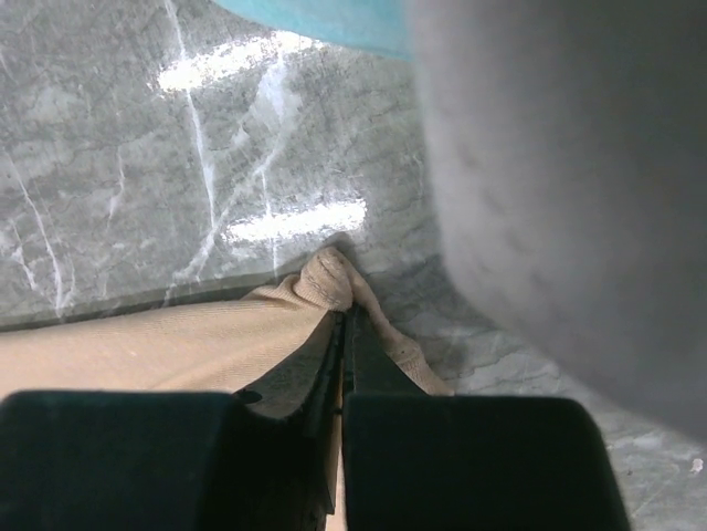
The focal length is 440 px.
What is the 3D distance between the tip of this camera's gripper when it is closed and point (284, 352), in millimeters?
29

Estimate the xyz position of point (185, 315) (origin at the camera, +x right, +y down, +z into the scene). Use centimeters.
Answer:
(-6.8, 2.0, 16.6)

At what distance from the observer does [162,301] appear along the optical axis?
0.172 meters

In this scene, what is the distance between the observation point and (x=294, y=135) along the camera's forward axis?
124 mm

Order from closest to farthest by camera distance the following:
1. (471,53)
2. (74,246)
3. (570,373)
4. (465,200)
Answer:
(471,53)
(465,200)
(570,373)
(74,246)

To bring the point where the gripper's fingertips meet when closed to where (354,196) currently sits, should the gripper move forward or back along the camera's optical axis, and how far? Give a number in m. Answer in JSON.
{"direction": "back", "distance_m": 0.020}

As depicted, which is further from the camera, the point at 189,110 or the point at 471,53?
the point at 189,110

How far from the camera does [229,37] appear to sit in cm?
11.4

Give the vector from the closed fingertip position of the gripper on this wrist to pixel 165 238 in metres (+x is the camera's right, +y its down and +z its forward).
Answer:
(-0.065, -0.027, 0.006)

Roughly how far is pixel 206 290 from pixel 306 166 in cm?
6.7

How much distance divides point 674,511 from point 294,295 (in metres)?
0.168

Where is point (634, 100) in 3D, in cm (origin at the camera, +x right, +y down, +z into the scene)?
(6.1, -3.6, 9.6)

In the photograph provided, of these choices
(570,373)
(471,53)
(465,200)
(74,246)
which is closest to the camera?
(471,53)

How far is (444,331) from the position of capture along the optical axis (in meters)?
0.147

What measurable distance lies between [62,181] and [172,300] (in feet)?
0.186

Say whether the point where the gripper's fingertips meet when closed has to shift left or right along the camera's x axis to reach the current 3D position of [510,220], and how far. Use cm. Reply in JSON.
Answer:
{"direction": "right", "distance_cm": 4.6}

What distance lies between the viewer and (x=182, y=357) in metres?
0.177

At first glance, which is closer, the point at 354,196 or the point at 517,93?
the point at 517,93

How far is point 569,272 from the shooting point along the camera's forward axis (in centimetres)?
12.1

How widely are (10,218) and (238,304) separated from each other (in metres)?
0.099

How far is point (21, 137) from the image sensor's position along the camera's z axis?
147mm

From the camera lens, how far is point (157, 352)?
18.0 centimetres

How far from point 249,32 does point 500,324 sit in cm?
11.2

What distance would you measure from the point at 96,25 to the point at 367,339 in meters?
0.115

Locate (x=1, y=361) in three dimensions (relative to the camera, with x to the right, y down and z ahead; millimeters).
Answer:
(-178, 48, 212)

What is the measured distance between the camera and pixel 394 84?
0.110 meters
